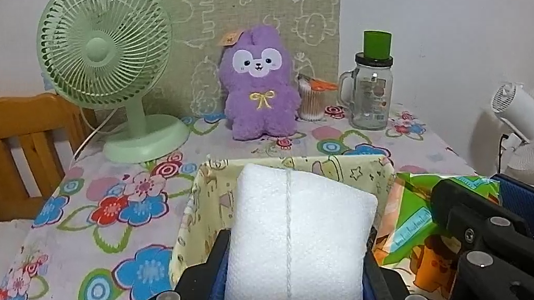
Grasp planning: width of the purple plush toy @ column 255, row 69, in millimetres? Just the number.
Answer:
119
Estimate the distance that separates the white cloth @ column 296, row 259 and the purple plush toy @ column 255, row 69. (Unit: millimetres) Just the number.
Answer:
504
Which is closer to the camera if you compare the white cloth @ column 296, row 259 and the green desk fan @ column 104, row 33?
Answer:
white cloth
